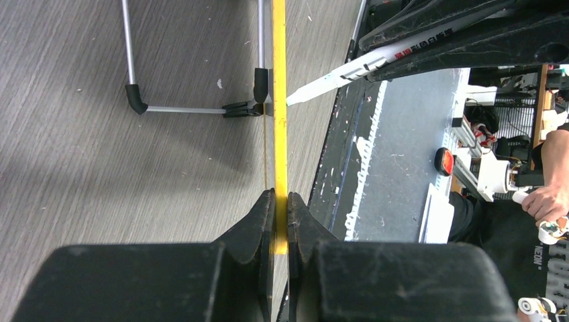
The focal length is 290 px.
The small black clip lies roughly eight inches from the fingertips.
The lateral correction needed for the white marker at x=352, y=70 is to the right.
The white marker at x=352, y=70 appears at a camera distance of six inches.
